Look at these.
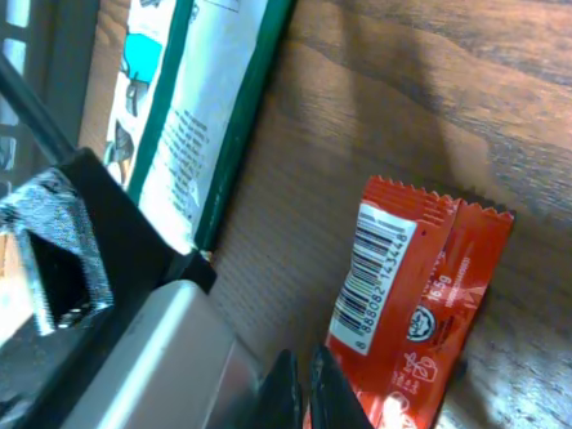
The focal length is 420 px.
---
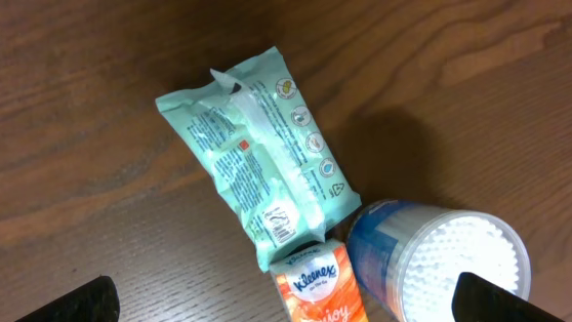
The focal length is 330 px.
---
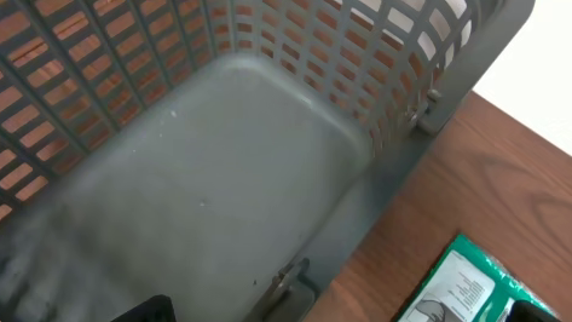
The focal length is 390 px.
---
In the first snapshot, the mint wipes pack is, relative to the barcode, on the left.
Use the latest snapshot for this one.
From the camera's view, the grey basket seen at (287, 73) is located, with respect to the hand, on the left.
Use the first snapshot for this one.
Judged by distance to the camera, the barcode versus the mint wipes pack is closer.
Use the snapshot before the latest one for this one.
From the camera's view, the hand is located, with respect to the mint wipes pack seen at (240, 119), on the right.
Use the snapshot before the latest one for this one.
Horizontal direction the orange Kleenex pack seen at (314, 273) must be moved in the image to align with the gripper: left.
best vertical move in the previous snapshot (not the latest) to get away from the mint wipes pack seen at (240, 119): down
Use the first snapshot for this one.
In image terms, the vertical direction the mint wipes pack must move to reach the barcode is down.
